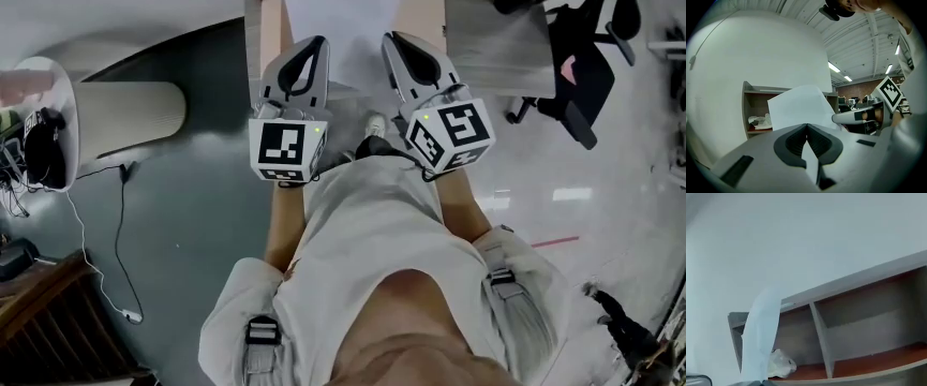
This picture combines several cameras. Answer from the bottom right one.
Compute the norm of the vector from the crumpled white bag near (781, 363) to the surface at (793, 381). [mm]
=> 68mm
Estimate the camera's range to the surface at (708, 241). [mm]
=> 727mm
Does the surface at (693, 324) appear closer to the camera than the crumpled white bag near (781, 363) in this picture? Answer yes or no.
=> No
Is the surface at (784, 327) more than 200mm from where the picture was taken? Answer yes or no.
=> Yes
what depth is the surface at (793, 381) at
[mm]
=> 307mm
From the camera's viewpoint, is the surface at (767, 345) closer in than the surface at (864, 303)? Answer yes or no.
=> Yes
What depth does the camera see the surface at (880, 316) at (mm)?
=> 406mm
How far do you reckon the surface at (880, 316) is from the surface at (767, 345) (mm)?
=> 405mm
